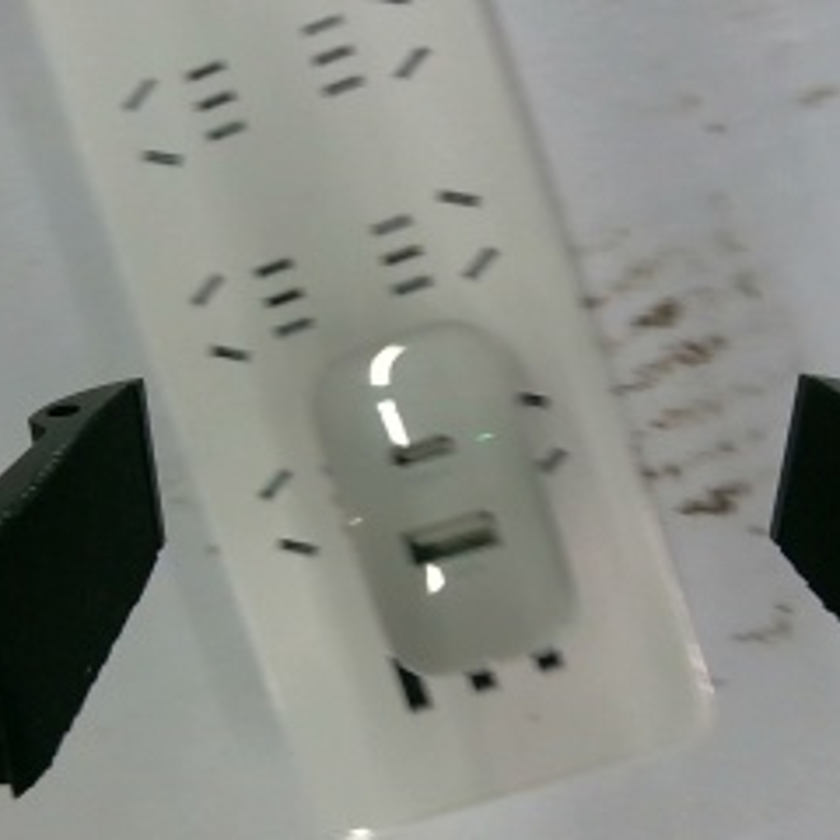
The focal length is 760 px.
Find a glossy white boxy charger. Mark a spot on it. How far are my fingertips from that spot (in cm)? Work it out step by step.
Where the fingertips would meet: pixel (451, 463), depth ≈ 11.2 cm
Glossy white boxy charger: pixel (435, 477), depth ≈ 15.3 cm
Ahead = object depth − fingertip depth = 15.3 − 11.2 = 4.1 cm
Right of the fingertips ≈ 0.0 cm
Down from the fingertips ≈ 0.5 cm
Straight-line distance = √(ahead² + right² + down²) = √(4.1² + 0.0² + 0.5²) = 4.1 cm
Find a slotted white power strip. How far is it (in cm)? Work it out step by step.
Location: (302, 134)
Edges: (184, 430), (577, 300)
Size in the image = √((577 − 184)² + (430 − 300)²) = 414 px
Physical size ≈ 8.3 cm
Distance from the camera = focal length × physical size ÷ size in the image = 760 × 8.3 ÷ 414 = 15.2 cm
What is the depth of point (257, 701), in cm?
18.7
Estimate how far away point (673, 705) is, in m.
0.15
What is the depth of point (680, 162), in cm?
17.5
